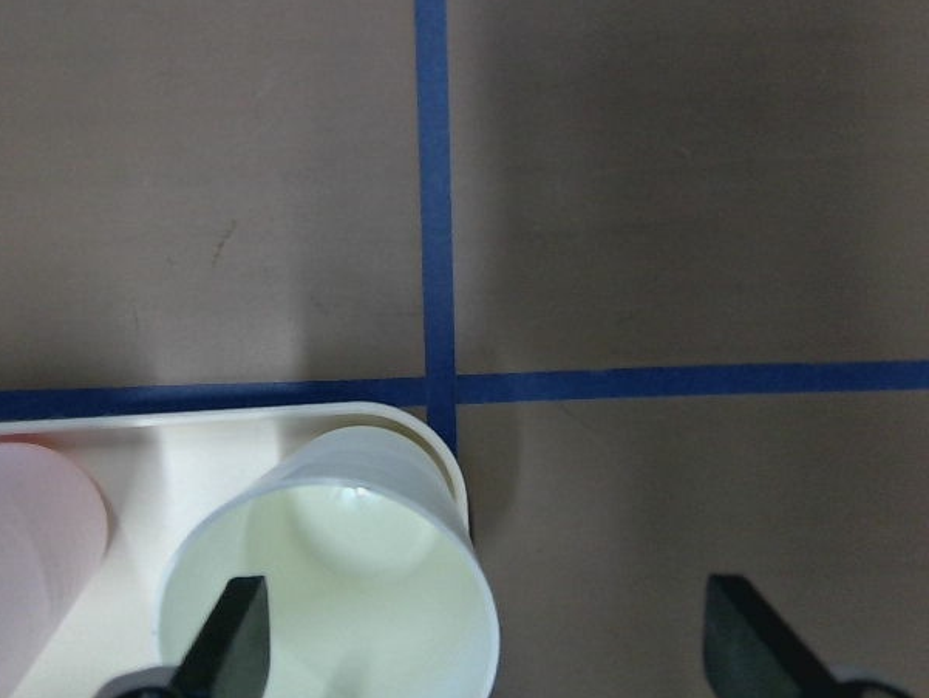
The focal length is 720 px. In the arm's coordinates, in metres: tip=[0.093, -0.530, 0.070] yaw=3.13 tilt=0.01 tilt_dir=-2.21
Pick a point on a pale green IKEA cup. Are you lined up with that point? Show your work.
Pale green IKEA cup: at (328, 579)
Spot straight below the gripper: (475, 478)
Gap right in the image ≈ -0.051 m
Gap up in the image ≈ -0.034 m
Image right, in the arm's axes = (cos(yaw), sin(yaw)) = (cos(3.13), sin(3.13)) = (-1.000, 0.012)
Image up, in the arm's axes = (-sin(yaw), cos(yaw)) = (-0.012, -1.000)
Move = gap right × image right + gap up × image up = -0.051 × (-1.000, 0.012) + (-0.034) × (-0.012, -1.000) = (0.051, 0.033) m
New position = tip + move = (0.093, -0.530) + (0.051, 0.033) = (0.144, -0.497) m
Length of the move = √(0.051² + 0.033²) = 0.061 m
Lined up (within 0.02 m)? 0.061 ≥ 0.02, so no
